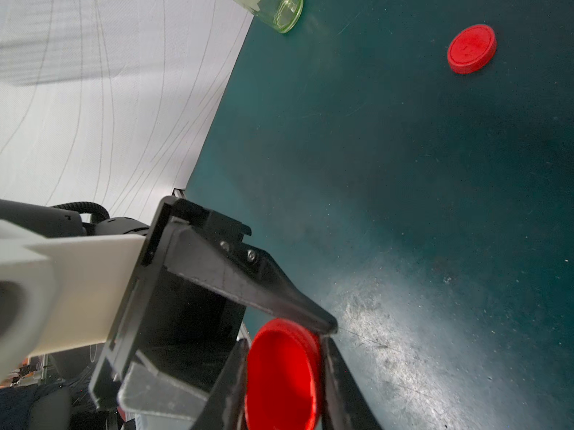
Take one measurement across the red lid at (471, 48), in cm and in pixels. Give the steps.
Actual size ~ 3.6 cm
Opposite edges: (458, 35), (486, 63)
Size in pixels = sqrt((486 - 458)**2 + (63 - 35)**2) = 40 px
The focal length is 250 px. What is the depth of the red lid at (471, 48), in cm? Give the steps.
Distance from the camera = focal length * actual size / size in pixels = 250 * 3.6 / 40 = 22.5 cm
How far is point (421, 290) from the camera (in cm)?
22.4
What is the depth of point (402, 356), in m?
0.229
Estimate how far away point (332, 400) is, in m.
0.068
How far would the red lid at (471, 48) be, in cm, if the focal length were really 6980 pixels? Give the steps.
Distance from the camera = focal length * actual size / size in pixels = 6980 * 3.6 / 40 = 628.2 cm
